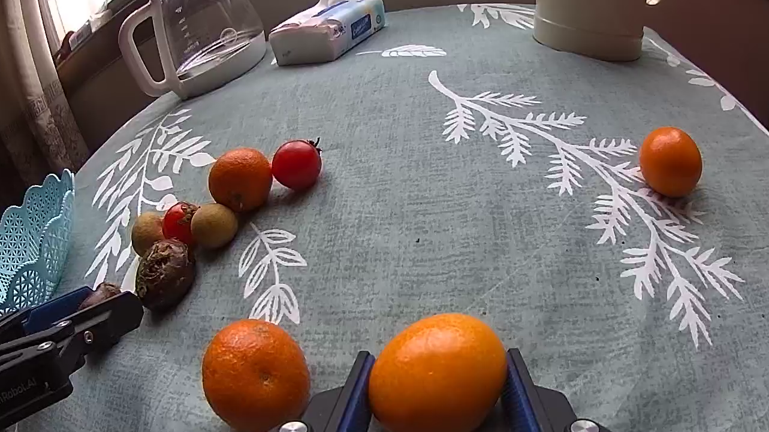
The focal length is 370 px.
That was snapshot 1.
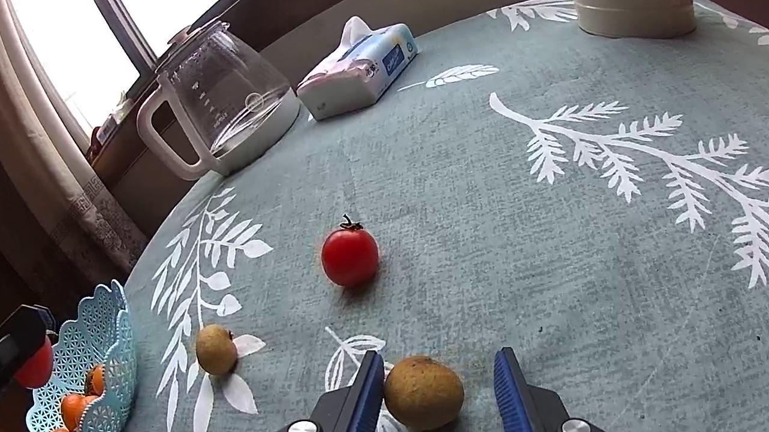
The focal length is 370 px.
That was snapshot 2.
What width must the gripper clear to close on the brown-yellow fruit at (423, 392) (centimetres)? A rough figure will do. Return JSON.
{"estimate_cm": 3}
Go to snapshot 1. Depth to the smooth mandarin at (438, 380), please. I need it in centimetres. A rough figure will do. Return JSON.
{"estimate_cm": 10}
